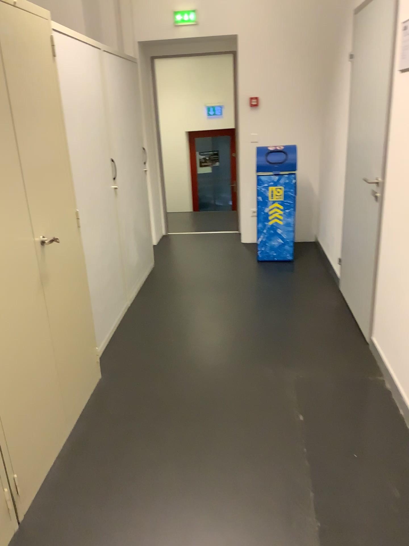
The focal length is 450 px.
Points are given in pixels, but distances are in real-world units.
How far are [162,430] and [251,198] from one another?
3.12m

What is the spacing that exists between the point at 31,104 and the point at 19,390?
1105mm

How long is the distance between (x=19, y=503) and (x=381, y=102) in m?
2.58

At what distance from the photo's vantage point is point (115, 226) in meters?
3.17

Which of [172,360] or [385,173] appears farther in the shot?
[172,360]

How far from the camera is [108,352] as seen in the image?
114 inches

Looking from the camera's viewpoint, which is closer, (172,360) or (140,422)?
(140,422)

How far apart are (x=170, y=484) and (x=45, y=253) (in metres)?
1.09

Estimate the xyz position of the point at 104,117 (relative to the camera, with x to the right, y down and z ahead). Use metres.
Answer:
(-0.64, -0.97, 2.93)

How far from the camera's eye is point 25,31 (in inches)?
68.3

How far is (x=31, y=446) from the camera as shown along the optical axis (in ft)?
5.81

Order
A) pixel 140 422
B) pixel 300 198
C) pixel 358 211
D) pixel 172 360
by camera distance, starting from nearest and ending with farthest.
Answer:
pixel 140 422 → pixel 172 360 → pixel 358 211 → pixel 300 198

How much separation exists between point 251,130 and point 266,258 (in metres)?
1.38

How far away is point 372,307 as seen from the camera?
2.78 meters

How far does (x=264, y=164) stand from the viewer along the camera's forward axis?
421 cm

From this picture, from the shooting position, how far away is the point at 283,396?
239cm

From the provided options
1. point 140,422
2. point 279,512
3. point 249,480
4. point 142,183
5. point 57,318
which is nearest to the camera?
point 279,512

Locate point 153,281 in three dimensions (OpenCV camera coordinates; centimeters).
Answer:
(-45, 13, 409)

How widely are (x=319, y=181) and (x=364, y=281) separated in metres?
2.11

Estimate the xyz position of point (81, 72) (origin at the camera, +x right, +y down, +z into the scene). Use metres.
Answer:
(-0.68, -1.08, 2.51)

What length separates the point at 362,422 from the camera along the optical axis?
2.17 metres

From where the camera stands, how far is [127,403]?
238cm

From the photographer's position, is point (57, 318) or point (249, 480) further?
point (57, 318)
